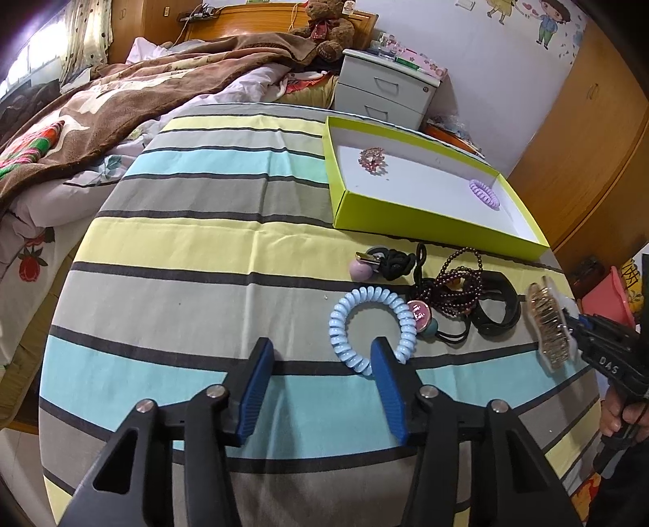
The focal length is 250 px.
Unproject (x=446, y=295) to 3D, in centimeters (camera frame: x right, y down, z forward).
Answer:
(8.8, 1.1, 15.9)

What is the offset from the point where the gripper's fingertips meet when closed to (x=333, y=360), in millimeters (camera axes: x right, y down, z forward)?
(7, 10, -1)

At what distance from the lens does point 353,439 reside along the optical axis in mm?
108

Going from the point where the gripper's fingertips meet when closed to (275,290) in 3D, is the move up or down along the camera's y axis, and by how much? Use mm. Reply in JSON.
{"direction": "up", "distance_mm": 28}

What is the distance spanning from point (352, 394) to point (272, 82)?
869 millimetres

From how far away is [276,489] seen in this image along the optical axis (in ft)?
0.282

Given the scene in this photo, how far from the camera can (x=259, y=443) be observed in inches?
3.86

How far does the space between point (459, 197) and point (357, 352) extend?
9.28 inches

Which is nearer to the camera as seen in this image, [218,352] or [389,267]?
[218,352]

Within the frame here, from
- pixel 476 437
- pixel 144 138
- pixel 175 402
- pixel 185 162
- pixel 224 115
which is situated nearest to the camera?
pixel 476 437

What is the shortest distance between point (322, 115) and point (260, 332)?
32.5cm

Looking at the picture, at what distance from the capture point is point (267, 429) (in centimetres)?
10.3

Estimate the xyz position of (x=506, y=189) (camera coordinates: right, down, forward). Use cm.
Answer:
(27.6, -13.3, 27.9)

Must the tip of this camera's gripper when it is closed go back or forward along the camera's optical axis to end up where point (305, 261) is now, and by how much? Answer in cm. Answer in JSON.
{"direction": "forward", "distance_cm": 3.0}

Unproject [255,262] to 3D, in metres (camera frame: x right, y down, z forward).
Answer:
(-0.041, -0.011, 0.153)

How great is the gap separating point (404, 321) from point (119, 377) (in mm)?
168

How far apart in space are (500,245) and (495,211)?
0.106 metres

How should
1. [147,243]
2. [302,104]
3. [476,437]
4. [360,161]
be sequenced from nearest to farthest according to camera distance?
[476,437], [147,243], [360,161], [302,104]

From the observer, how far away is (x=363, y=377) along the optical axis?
0.128 meters

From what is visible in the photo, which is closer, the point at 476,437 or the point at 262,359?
the point at 476,437

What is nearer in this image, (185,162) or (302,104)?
(185,162)

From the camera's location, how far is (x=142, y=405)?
0.062 m

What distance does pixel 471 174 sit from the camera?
29.3 cm

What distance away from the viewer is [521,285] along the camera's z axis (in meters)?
0.203

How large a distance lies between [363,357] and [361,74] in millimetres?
1069

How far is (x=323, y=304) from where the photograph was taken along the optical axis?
14.7 cm

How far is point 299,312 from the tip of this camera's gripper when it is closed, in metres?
0.022
